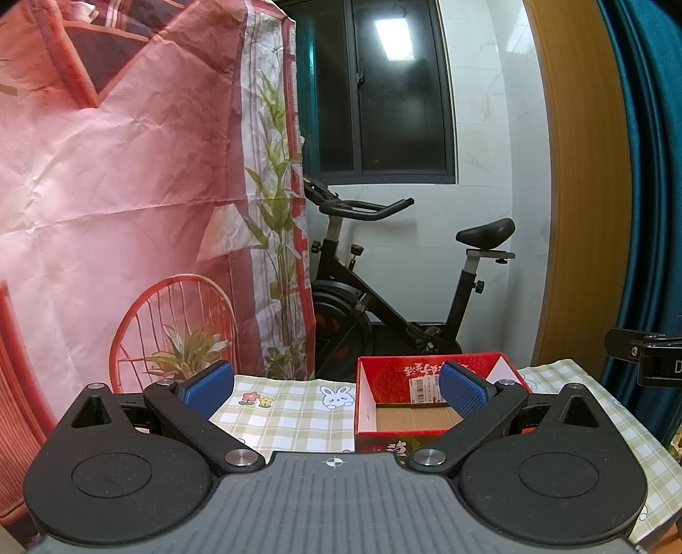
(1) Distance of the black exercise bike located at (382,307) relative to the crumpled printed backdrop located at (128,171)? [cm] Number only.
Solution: 110.8
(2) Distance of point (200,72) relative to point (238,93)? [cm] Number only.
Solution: 17.6
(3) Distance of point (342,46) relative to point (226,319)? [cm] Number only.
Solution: 164.5
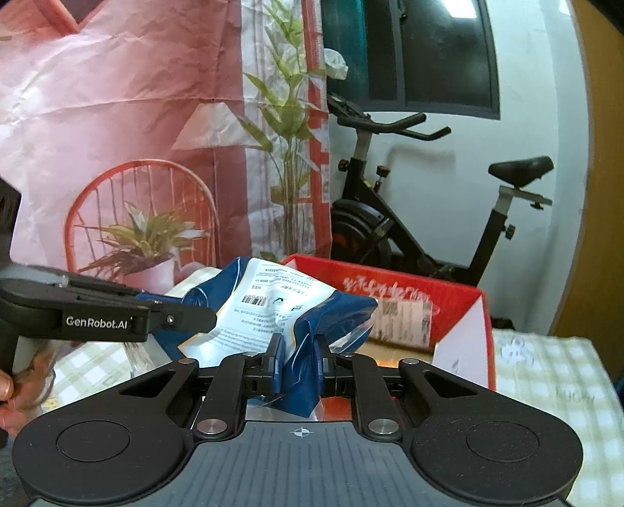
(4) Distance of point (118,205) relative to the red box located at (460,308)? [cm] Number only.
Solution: 67.9
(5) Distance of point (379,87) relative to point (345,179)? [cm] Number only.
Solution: 65.3
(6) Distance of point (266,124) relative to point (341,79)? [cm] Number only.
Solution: 89.4
